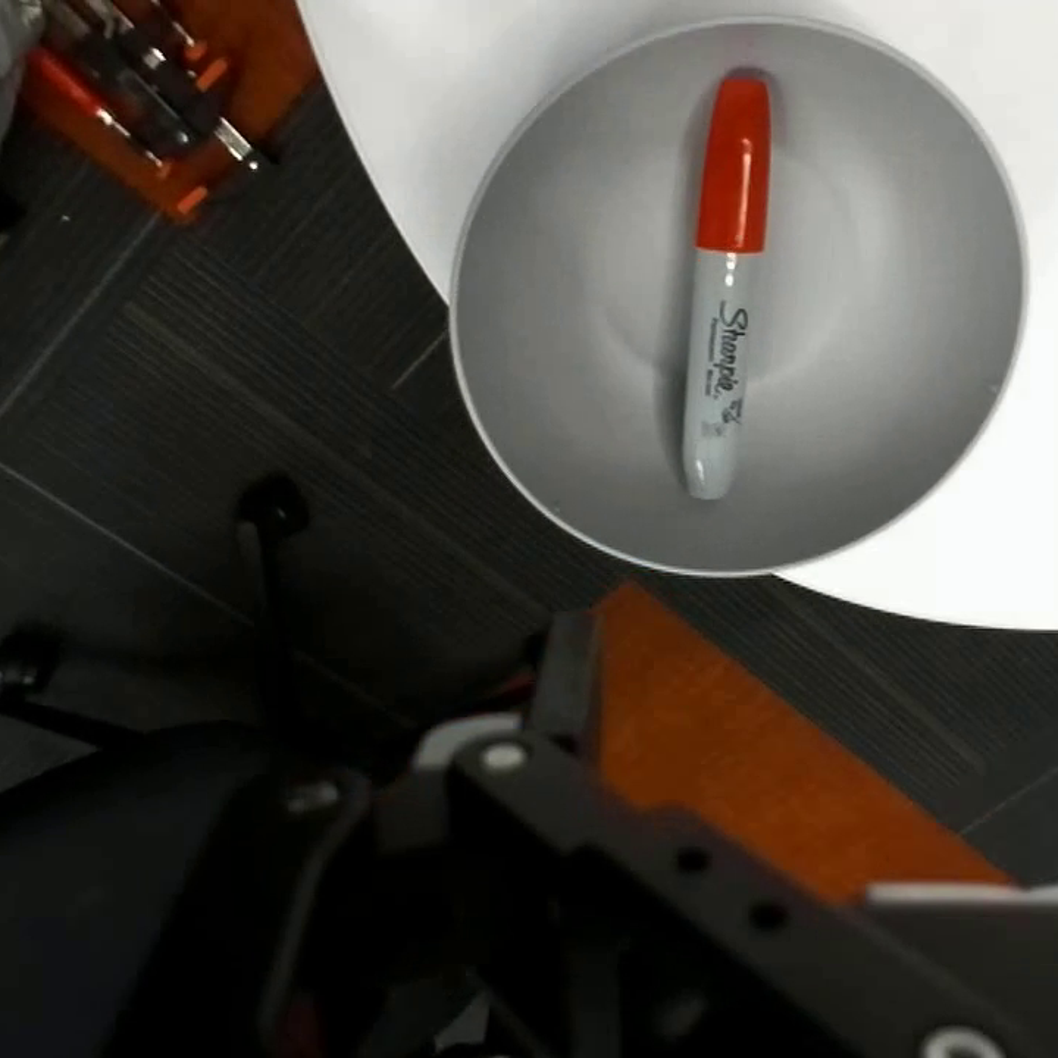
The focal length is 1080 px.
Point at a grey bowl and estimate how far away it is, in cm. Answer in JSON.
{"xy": [920, 337], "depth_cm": 36.2}
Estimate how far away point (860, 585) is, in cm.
44.8
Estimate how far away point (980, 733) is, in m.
1.500
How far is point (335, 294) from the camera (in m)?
1.108
